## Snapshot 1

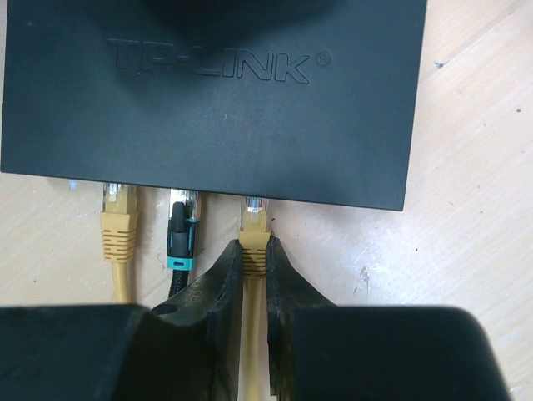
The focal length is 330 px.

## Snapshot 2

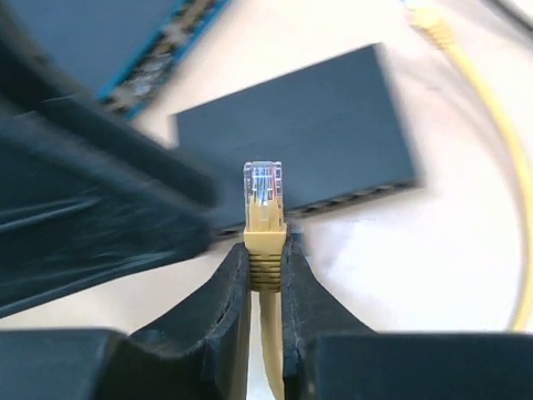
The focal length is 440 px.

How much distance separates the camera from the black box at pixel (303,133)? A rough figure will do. around 28 cm
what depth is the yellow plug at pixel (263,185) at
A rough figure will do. around 14 cm
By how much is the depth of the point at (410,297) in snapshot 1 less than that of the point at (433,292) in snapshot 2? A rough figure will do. 10 cm
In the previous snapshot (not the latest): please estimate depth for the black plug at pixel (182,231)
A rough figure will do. around 13 cm
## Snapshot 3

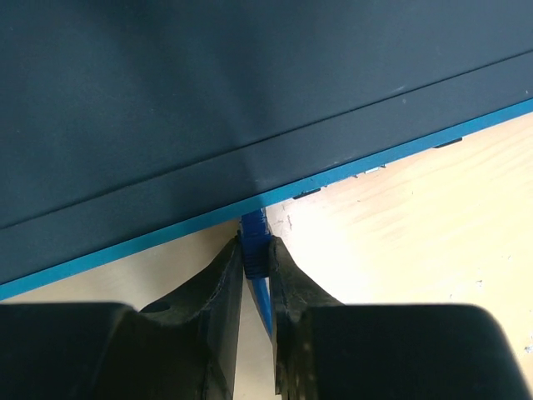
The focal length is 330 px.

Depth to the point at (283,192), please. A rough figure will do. around 13 cm
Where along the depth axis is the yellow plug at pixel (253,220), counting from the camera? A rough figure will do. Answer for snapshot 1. around 14 cm
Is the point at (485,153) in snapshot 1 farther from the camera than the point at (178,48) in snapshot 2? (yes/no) no
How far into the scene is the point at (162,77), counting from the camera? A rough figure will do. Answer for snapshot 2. around 36 cm
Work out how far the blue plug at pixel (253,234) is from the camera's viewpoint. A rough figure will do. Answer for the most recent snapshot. around 14 cm
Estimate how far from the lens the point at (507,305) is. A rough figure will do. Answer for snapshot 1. around 14 cm
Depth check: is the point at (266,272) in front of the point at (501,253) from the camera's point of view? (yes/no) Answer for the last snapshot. yes
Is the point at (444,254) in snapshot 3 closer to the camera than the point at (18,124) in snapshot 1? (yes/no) no
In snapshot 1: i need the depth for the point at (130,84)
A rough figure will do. around 12 cm
